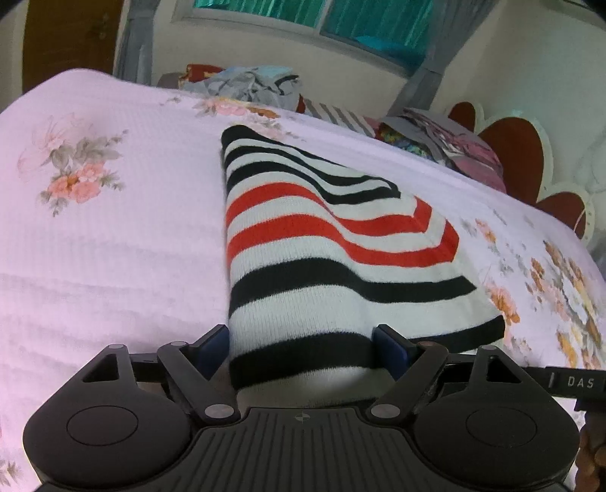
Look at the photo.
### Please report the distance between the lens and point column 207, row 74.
The depth is 106.1cm.

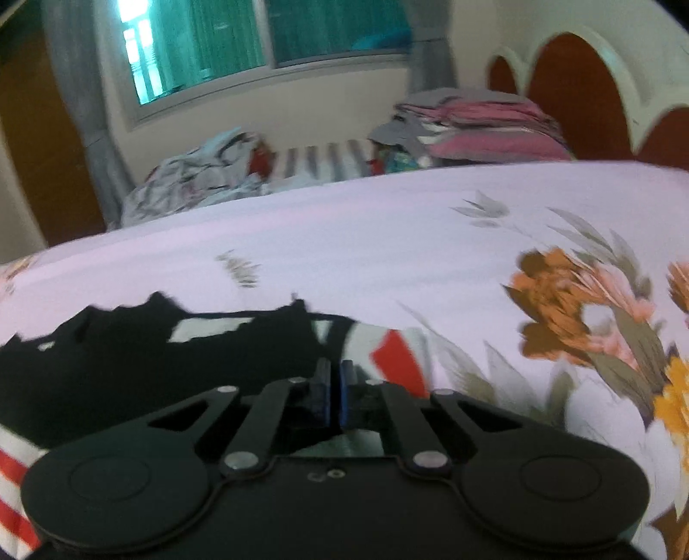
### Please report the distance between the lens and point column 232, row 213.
The depth is 33.3cm.

